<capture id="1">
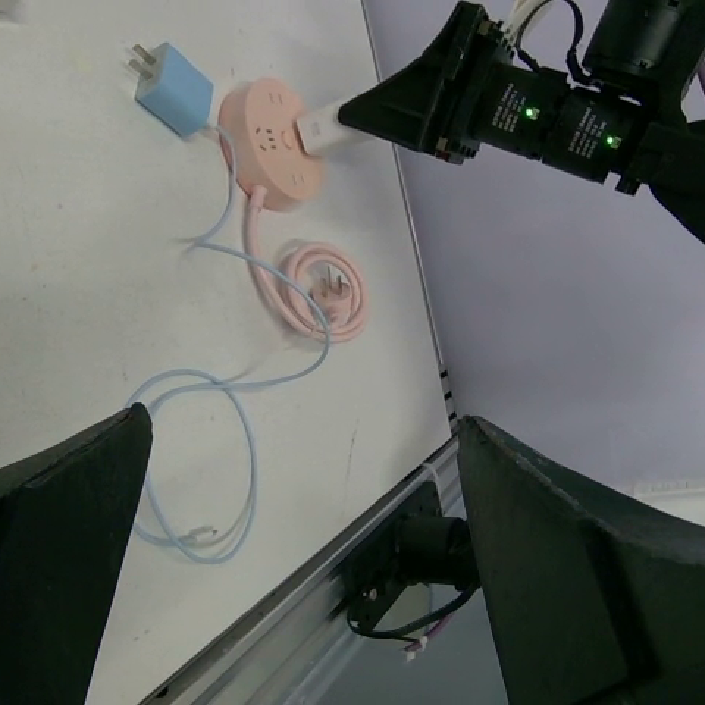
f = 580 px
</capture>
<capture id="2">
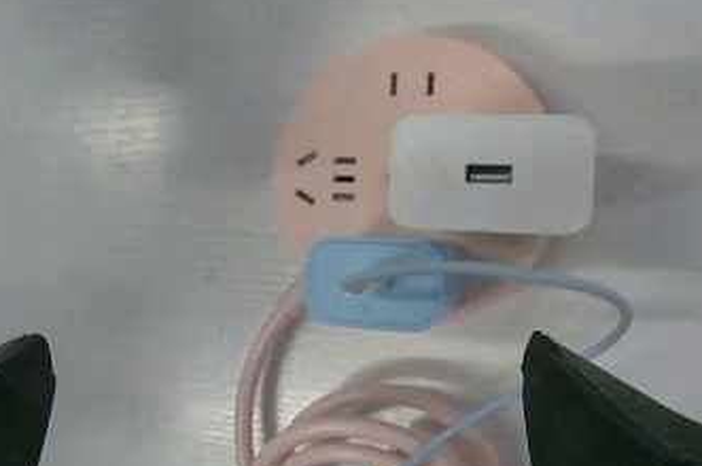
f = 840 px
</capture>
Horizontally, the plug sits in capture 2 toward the right.
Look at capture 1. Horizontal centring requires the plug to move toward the right.
